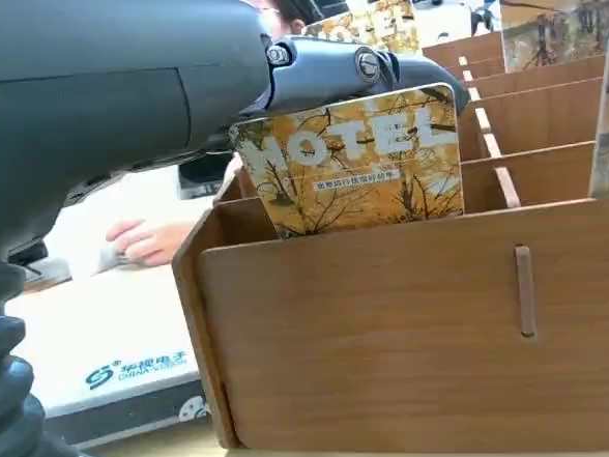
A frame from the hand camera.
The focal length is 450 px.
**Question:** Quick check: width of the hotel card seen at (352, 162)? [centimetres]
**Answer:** Probably around 3.5 cm.

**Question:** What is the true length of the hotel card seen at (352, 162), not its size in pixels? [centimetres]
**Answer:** close to 5.7 cm

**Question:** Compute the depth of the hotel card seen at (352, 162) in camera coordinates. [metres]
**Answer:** 0.116 m or so.

